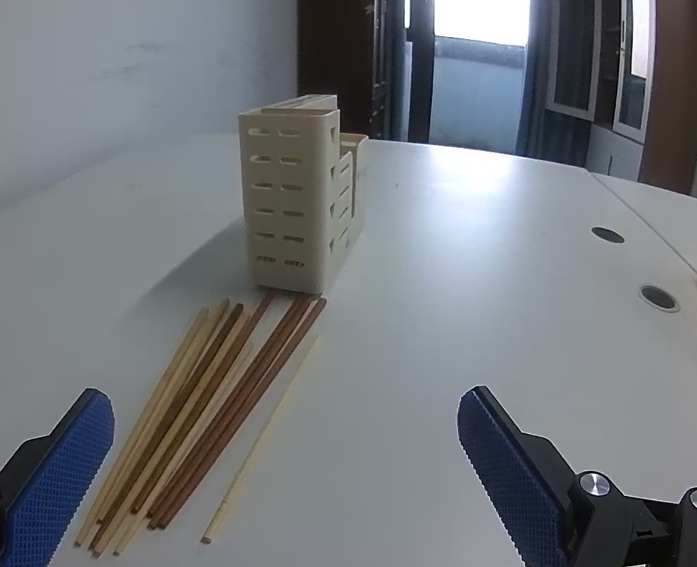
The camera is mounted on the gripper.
Prompt: Can you tell how far the cream slotted utensil holder is from the camera?
Response: 35.8 centimetres

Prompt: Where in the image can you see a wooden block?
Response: This photo doesn't show any wooden block.

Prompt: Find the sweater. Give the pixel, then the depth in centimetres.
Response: I'd need a view that shows the sweater, and this one doesn't.

